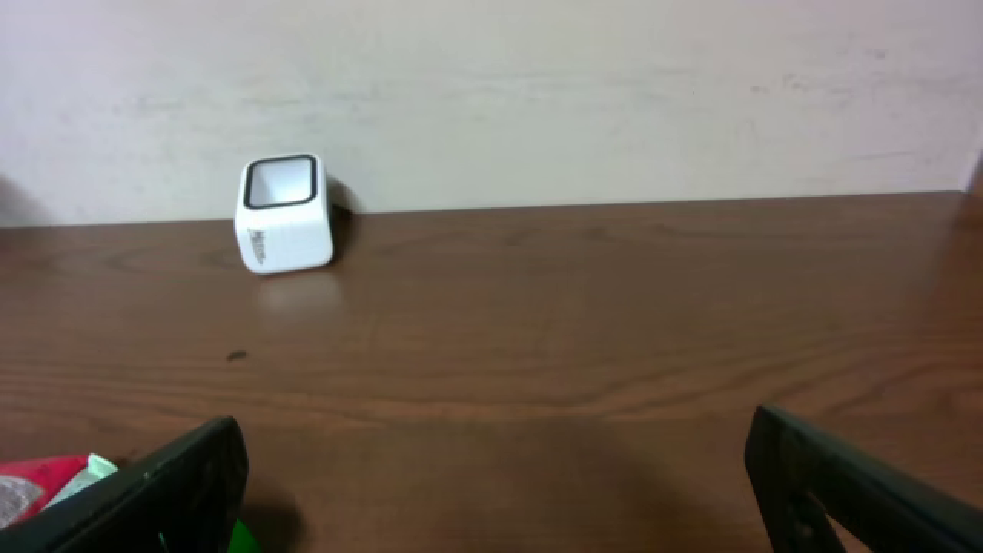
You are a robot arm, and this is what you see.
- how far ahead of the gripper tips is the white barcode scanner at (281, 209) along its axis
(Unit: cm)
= 38.5
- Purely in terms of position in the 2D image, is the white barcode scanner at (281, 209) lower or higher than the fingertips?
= higher
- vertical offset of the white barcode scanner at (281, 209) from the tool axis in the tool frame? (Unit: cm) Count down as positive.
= 7.0
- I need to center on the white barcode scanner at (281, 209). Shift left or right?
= left
